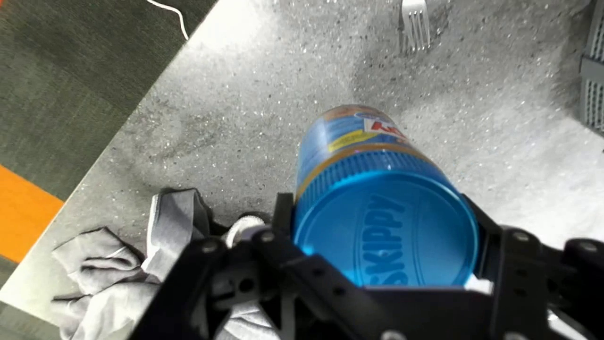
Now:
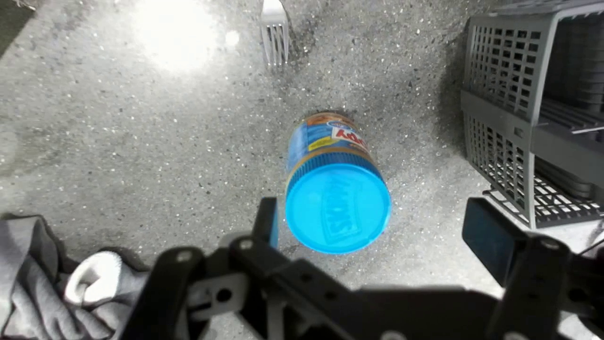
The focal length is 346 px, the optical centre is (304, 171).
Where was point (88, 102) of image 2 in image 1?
[242, 91]
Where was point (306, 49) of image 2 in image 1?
[438, 31]
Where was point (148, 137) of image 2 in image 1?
[291, 117]
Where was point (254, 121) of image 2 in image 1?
[385, 98]
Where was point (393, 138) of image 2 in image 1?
[510, 105]
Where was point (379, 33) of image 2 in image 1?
[508, 11]
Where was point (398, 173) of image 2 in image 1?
[511, 136]
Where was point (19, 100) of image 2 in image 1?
[185, 93]
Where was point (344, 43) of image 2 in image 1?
[474, 22]
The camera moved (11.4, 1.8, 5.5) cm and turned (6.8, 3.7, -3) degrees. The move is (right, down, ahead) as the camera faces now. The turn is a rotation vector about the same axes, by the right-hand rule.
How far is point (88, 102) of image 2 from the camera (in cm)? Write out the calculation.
In image 1: (242, 91)
Lens distortion: small
Corrected for the turn = (242, 91) rotated by (-6.8, -3.7, 3) degrees = (223, 129)
Shift in x = 223 − 88 = 135 px
Pixels from centre = 223 − 304 = -81 px
Depth = (focal length × move right − pixels from centre × move ahead) / shift = (346 × 11.4 − (-81) × 5.5) / 135 = (3944.4 − (-445.5)) / 135 = 4389.9 / 135 = 32.5 cm
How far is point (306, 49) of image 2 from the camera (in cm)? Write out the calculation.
In image 1: (438, 31)
Lens distortion: small
Corrected for the turn = (438, 31) rotated by (-6.8, -3.7, 3) degrees = (414, 85)
Shift in x = 414 − 306 = 108 px
Pixels from centre = 414 − 304 = 110 px
Depth = (focal length × move right − pixels from centre × move ahead) / shift = (346 × 11.4 − 110 × 5.5) / 108 = (3944.4 − 605) / 108 = 3339.4 / 108 = 30.9 cm
